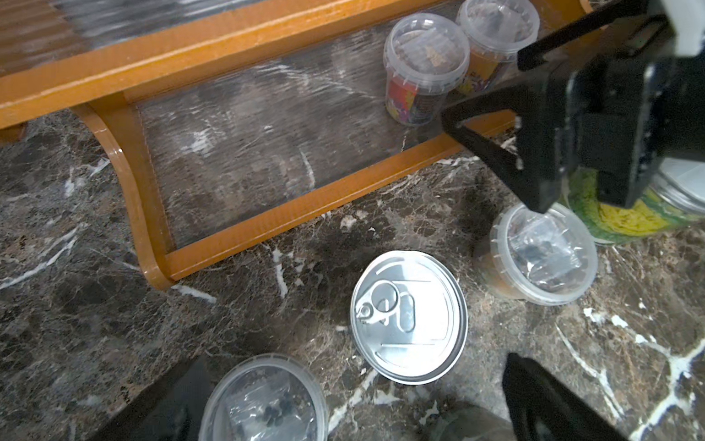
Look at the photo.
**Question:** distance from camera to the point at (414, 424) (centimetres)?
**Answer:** 23.6 cm

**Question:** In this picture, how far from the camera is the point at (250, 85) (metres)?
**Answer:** 0.318 m

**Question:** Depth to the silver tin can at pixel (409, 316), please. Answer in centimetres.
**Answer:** 20.1 cm

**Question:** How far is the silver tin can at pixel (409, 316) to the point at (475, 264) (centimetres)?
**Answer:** 9.4 cm

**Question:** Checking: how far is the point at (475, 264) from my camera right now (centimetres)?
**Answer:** 26.2 cm

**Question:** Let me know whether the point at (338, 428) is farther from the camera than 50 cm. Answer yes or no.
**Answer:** no

